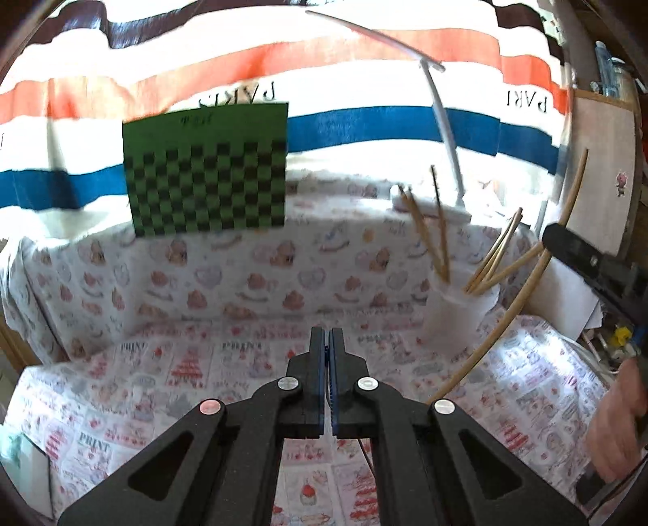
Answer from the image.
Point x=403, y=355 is 0 in above the tabletop.
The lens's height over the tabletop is 9 in.
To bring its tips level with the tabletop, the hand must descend 5 in.
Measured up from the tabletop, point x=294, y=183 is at 7 in.
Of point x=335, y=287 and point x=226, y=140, point x=226, y=140 is higher.
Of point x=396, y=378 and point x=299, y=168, point x=299, y=168 is higher.
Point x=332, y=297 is 1 in above the tabletop.
